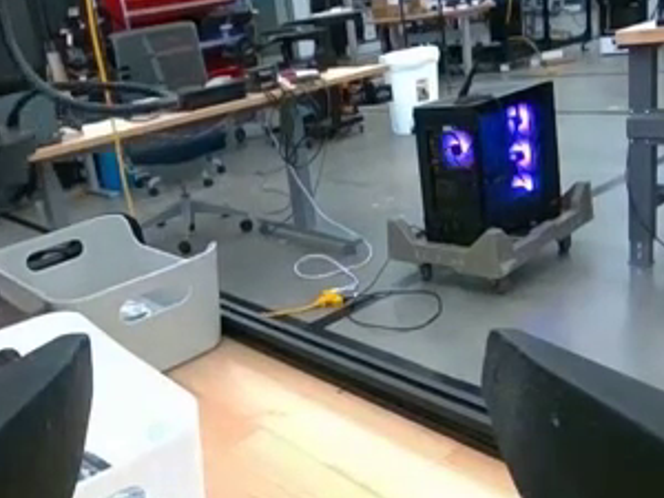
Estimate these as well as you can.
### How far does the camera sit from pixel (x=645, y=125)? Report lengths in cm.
224.0

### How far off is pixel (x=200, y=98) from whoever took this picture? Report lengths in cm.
249.2

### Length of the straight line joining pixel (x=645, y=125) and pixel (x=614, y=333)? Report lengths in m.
0.627

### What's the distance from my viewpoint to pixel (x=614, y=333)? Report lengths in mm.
2073

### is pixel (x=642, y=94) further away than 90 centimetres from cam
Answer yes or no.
yes

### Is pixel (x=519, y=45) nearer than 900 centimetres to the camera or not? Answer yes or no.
yes

